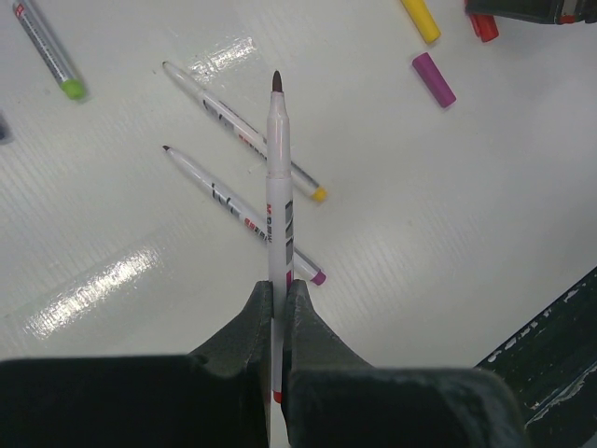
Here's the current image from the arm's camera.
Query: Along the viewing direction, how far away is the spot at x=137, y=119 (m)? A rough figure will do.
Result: 0.22 m.
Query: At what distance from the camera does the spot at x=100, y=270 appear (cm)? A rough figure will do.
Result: 22 cm.
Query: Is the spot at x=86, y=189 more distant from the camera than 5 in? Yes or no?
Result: Yes.
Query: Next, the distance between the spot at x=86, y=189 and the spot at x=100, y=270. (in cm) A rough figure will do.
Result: 5 cm.
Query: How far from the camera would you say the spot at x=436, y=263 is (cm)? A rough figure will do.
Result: 27 cm.
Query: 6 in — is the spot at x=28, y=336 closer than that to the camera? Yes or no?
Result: No.
